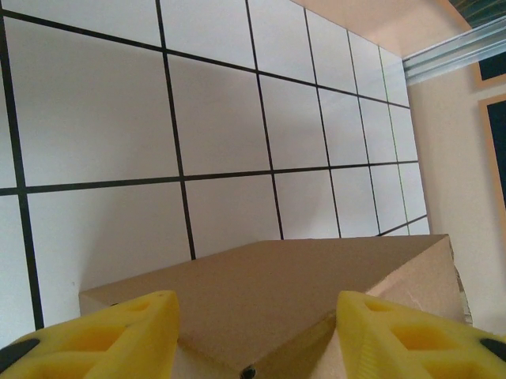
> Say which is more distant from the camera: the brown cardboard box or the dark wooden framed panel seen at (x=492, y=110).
dark wooden framed panel
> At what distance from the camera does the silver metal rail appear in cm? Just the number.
50.2
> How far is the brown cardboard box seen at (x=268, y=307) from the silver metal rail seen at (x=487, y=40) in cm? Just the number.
61.6
